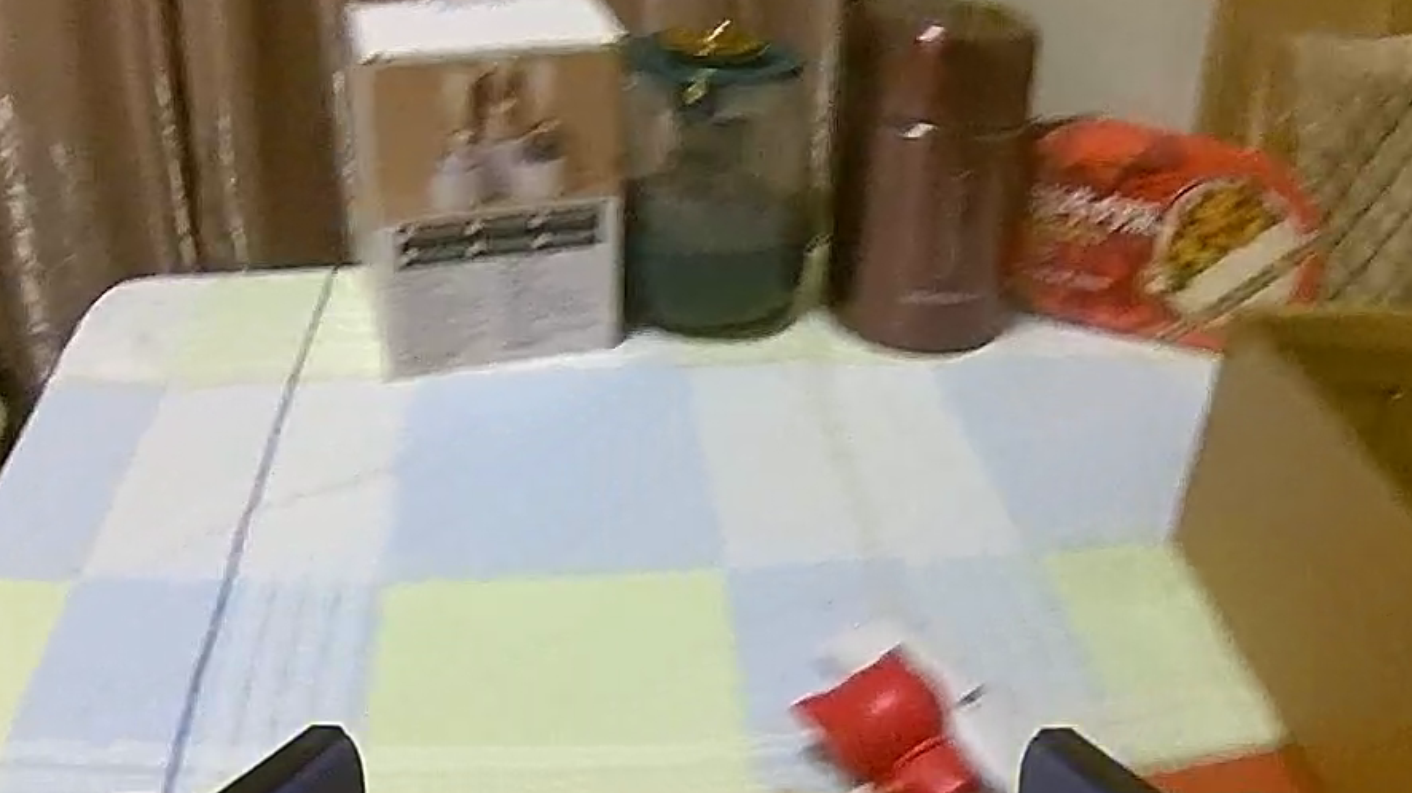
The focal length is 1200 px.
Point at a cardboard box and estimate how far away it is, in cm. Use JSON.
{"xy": [483, 102], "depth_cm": 56.6}
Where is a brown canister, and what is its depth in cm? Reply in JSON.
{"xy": [934, 72], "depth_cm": 60.5}
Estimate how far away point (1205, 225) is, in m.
0.68
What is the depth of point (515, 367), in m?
0.65
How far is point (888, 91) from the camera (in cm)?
61.9
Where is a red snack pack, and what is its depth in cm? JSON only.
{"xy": [1156, 231], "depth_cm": 68.6}
